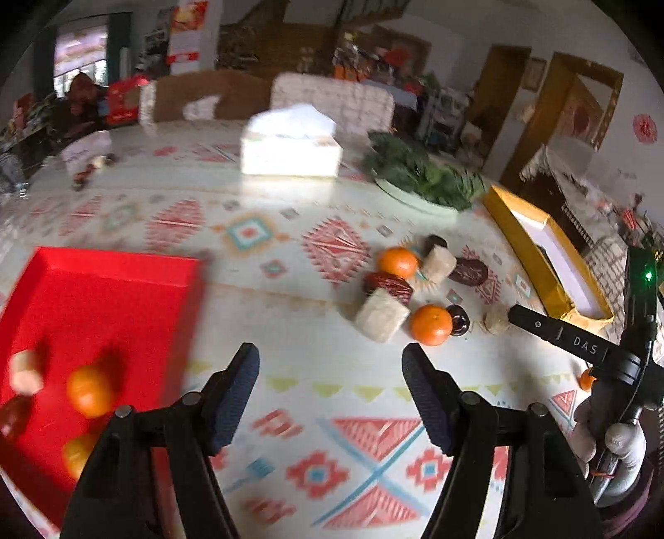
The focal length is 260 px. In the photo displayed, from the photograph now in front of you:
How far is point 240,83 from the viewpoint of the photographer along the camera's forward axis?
0.606 metres

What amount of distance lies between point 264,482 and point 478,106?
13.648 feet

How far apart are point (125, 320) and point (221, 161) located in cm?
30.0

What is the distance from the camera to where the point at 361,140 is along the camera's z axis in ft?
1.751

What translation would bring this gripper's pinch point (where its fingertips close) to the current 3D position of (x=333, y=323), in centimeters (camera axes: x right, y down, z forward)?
(0.2, 0.0, 7.2)

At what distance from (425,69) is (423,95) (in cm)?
56.4

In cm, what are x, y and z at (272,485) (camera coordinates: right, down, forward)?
(-3.6, 12.5, 11.5)

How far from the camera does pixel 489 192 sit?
0.426 m

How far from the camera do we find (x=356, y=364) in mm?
182

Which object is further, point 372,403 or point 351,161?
point 351,161

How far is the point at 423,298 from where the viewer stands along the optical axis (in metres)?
0.239

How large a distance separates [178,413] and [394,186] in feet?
1.179

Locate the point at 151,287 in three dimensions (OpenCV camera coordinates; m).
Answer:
(-0.155, 0.007, 0.181)

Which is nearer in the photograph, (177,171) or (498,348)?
(498,348)

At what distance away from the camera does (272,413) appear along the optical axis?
0.147m

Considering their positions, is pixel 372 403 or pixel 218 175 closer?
pixel 372 403

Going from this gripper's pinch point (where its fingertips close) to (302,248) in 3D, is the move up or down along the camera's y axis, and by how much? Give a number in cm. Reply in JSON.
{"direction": "up", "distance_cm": 6.6}

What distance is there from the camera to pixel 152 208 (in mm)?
253

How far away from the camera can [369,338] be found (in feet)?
0.653

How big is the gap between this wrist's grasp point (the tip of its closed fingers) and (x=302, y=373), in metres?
0.054

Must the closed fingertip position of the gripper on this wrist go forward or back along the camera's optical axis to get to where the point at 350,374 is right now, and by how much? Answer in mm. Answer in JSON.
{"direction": "forward", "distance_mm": 46}

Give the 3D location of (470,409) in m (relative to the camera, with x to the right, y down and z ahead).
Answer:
(0.045, 0.042, 0.065)

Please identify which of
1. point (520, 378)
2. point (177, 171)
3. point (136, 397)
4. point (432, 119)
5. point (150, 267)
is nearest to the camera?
point (136, 397)

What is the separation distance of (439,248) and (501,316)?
0.098 metres

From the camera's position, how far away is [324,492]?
0.117 metres

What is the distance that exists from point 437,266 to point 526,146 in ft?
8.985

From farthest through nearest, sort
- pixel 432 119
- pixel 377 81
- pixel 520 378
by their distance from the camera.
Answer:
1. pixel 432 119
2. pixel 377 81
3. pixel 520 378
